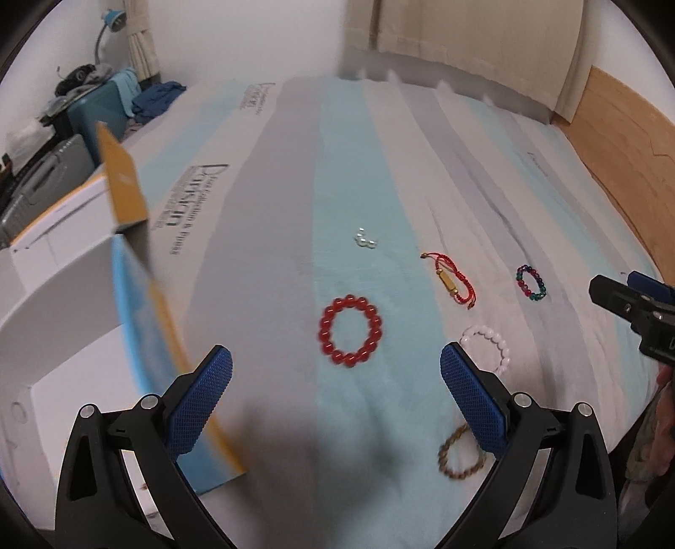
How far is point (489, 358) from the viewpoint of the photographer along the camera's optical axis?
25.7 cm

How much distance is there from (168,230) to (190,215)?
0.046m

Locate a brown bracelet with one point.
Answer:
[460, 458]

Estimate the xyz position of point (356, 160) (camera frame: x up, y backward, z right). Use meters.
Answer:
(0.241, -0.495, 0.042)

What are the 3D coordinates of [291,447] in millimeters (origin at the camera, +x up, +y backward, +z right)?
(-156, -200, -41)

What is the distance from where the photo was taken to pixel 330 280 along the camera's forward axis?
12.22 inches

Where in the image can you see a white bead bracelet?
(490,347)

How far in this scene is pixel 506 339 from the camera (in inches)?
10.71

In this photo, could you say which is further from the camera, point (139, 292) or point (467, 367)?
point (139, 292)

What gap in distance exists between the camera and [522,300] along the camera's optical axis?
12.14 inches

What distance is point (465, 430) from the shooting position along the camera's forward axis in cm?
21.0

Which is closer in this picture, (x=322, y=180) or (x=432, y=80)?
(x=322, y=180)

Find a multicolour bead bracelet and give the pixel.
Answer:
(532, 283)

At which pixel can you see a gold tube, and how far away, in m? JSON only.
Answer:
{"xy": [446, 280], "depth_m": 0.314}

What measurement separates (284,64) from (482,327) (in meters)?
1.161

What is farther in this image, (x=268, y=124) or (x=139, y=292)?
(x=268, y=124)

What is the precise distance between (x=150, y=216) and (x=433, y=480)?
21.99 inches

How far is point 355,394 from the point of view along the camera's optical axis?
0.775 feet

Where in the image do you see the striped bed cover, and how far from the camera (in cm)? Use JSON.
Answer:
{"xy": [274, 178], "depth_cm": 43.9}

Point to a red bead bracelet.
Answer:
[351,332]

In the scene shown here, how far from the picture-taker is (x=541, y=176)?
1.963ft

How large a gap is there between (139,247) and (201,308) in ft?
0.589

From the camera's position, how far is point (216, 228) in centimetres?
35.2
